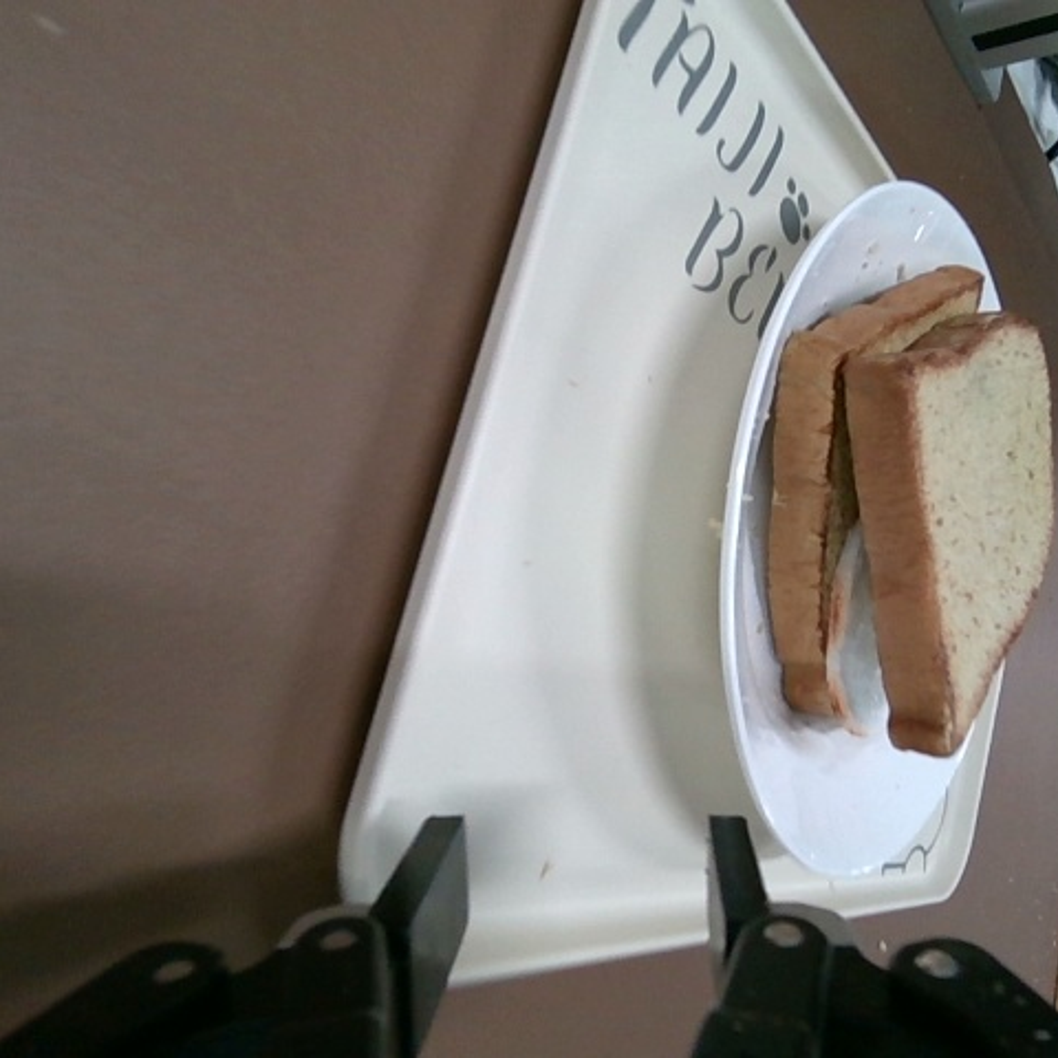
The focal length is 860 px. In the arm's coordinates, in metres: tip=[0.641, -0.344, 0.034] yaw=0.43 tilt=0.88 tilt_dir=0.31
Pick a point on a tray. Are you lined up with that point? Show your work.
Tray: pixel (552, 704)
Where the gripper would land, going straight down: (462, 804)
Gap right in the image ≈ 0.029 m
Gap up in the image ≈ 0.014 m
Image right, in the arm's axes = (cos(yaw), sin(yaw)) = (cos(0.43), sin(0.43)) = (0.909, 0.417)
Image up, in the arm's axes = (-sin(yaw), cos(yaw)) = (-0.417, 0.909)
Move = gap right × image right + gap up × image up = 0.029 × (0.909, 0.417) + 0.014 × (-0.417, 0.909) = (0.021, 0.025) m
Goal = tip + move = (0.641, -0.344) + (0.021, 0.025) = (0.662, -0.319) m
Distance to move = √(0.021² + 0.025²) = 0.033 m
Lined up (within 0.02 m)? 0.033 ≥ 0.02, so no
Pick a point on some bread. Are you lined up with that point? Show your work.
Bread: pixel (812, 461)
Where the gripper would land, going straight down: (462, 804)
Gap right in the image ≈ 0.104 m
Gap up in the image ≈ 0.069 m
Image right, in the arm's axes = (cos(yaw), sin(yaw)) = (cos(0.43), sin(0.43)) = (0.909, 0.417)
Image up, in the arm's axes = (-sin(yaw), cos(yaw)) = (-0.417, 0.909)
Move = gap right × image right + gap up × image up = 0.104 × (0.909, 0.417) + 0.069 × (-0.417, 0.909) = (0.066, 0.106) m
Goal = tip + move = (0.641, -0.344) + (0.066, 0.106) = (0.707, -0.238) m
Distance to move = √(0.066² + 0.106²) = 0.125 m
Lined up (within 0.02 m)? 0.125 ≥ 0.02, so no
